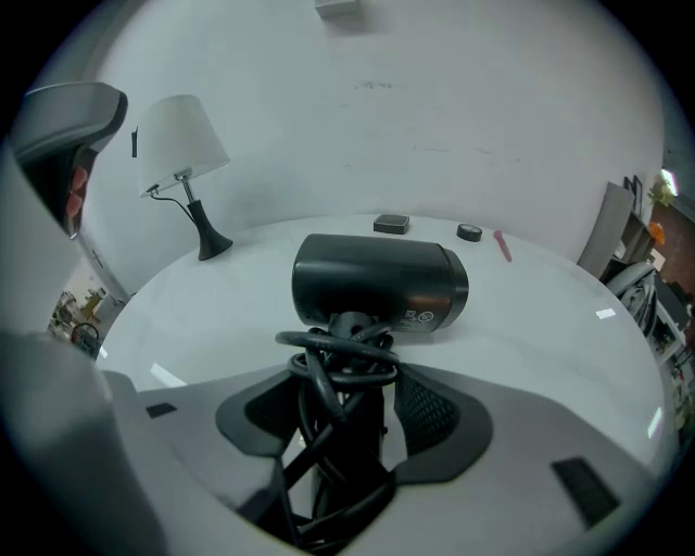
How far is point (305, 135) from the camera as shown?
1.024 feet

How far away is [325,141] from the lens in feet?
1.052

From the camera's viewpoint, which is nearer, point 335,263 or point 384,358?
point 384,358

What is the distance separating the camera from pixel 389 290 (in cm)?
11.0

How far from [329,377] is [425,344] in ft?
0.329

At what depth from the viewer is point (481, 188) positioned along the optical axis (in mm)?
330

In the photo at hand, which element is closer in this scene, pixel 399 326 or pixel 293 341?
pixel 293 341

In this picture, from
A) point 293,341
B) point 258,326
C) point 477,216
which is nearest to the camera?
point 293,341

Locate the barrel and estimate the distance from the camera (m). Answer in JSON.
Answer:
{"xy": [379, 285], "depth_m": 0.110}

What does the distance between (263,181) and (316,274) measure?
1.487 ft

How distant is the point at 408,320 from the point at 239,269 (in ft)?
0.946

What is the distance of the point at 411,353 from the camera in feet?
0.434

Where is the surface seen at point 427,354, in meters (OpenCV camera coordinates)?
(0.068, 0.066, 0.130)

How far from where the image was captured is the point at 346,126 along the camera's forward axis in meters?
0.294

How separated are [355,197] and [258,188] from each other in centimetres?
28.5

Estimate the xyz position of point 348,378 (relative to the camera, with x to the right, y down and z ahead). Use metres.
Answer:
(-0.001, 0.052, 0.079)

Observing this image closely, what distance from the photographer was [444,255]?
0.117 meters

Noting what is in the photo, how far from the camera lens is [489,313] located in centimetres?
15.4
